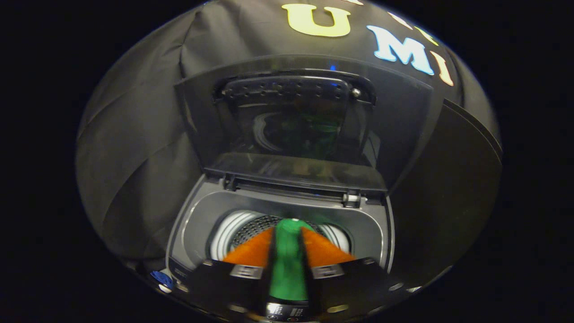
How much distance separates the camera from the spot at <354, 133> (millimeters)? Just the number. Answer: 179
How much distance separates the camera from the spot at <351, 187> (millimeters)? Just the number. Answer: 250
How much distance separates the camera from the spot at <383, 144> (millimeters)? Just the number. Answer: 177
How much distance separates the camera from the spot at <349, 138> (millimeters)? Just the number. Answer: 188
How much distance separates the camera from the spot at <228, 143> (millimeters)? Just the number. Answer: 243
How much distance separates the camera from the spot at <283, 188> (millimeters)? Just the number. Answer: 278
